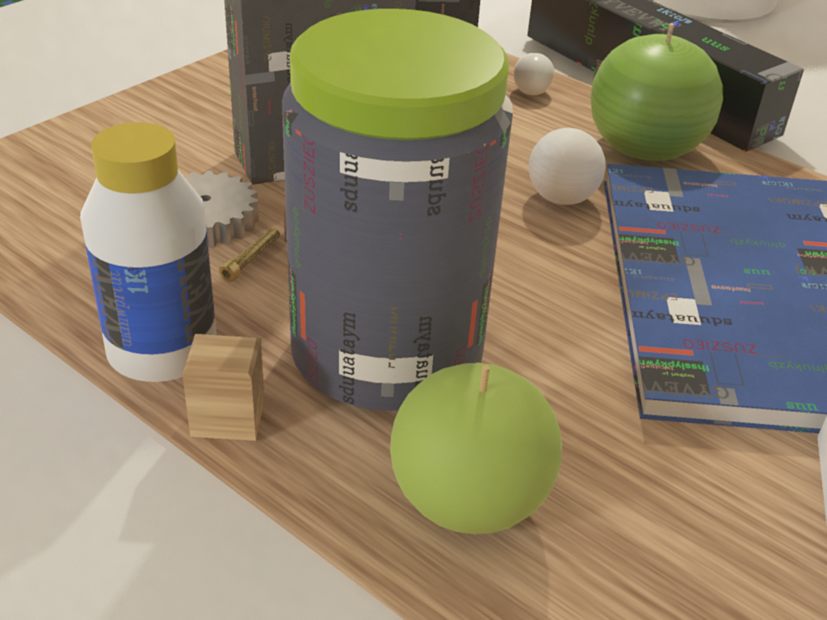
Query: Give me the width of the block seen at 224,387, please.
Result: About 0.032m.
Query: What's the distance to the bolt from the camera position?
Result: About 0.476m.
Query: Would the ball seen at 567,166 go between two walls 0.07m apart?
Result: Yes.
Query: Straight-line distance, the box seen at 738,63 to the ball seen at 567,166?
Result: About 0.149m.
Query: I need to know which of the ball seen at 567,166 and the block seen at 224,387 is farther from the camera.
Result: The ball.
